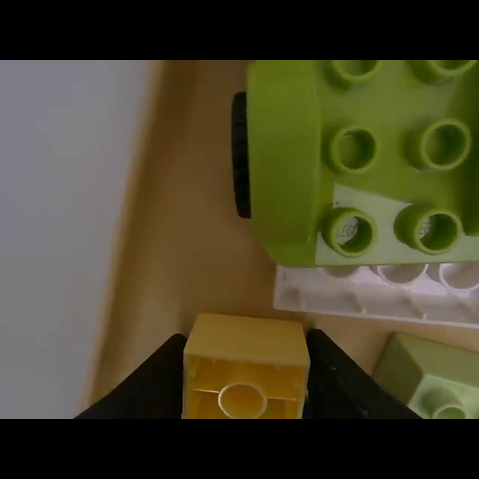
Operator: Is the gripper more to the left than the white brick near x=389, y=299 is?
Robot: Yep.
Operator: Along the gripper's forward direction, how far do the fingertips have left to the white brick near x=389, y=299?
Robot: 0.005 metres.
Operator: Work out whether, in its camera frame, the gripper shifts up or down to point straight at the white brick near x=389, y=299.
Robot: Up.
